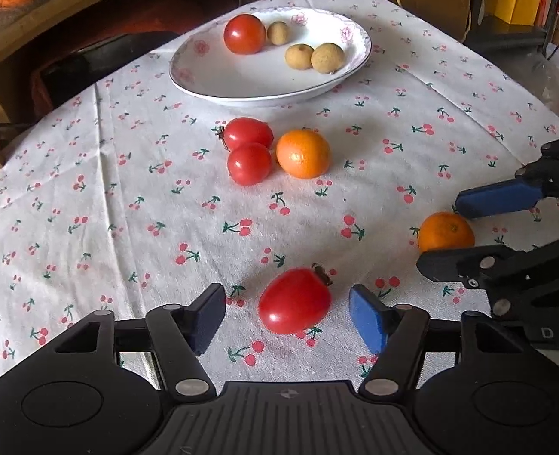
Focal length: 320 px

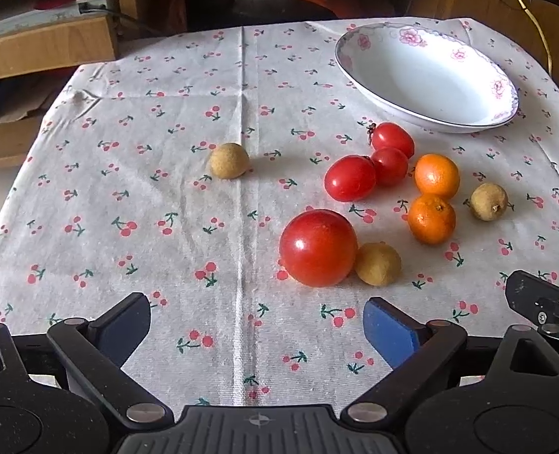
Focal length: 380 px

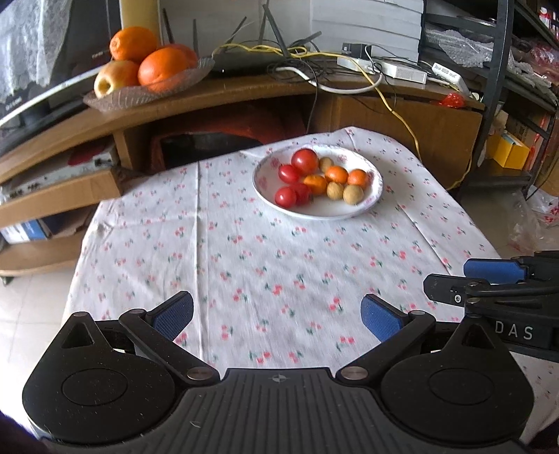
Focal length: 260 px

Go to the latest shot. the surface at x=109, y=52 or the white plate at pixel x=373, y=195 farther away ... surface at x=109, y=52
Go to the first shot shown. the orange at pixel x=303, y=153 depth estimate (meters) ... 0.189
